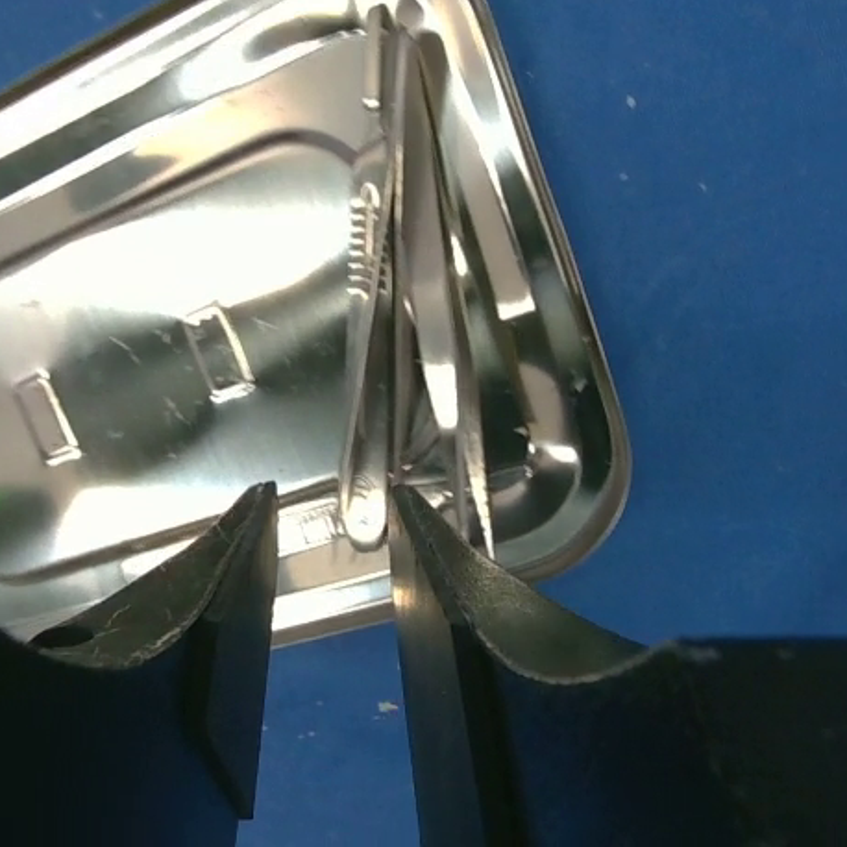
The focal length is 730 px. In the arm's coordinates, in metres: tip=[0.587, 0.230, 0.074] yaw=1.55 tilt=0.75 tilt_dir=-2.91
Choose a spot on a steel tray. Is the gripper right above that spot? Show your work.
Steel tray: at (24, 348)
Where the gripper would land: (366, 462)
Gap right in the picture ≈ -0.103 m
Gap up in the picture ≈ 0.027 m
Picture right, in the arm's axes = (cos(yaw), sin(yaw)) = (cos(1.55), sin(1.55)) = (0.021, 1.000)
Picture up, in the arm's axes = (-sin(yaw), cos(yaw)) = (-1.000, 0.021)
Move = gap right × picture right + gap up × picture up = -0.103 × (0.021, 1.000) + 0.027 × (-1.000, 0.021) = (-0.029, -0.102) m
New position = tip + move = (0.587, 0.230) + (-0.029, -0.102) = (0.558, 0.128) m
Distance to move = √((-0.029)² + (-0.102)²) = 0.106 m
Lined up (within 0.02 m)? 0.106 ≥ 0.02, so no
